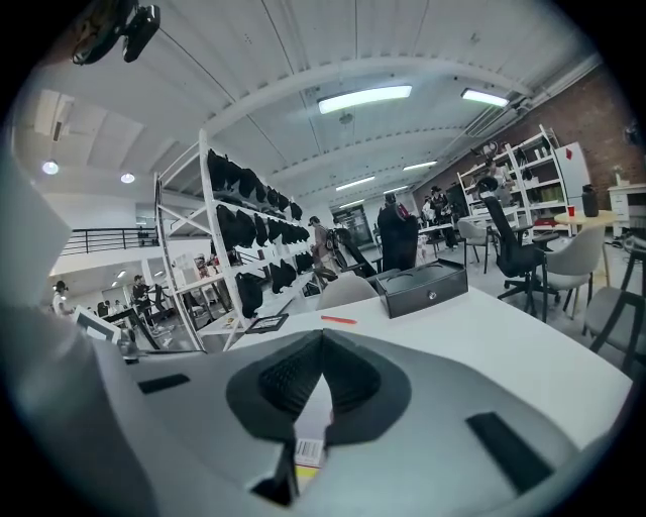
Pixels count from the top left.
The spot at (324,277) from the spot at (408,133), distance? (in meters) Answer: 3.61
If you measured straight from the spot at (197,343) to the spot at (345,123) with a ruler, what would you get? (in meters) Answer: 2.81
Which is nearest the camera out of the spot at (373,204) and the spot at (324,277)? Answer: spot at (324,277)
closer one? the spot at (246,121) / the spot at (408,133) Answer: spot at (246,121)
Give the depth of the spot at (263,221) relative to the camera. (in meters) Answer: 1.24
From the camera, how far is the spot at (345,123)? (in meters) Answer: 1.65
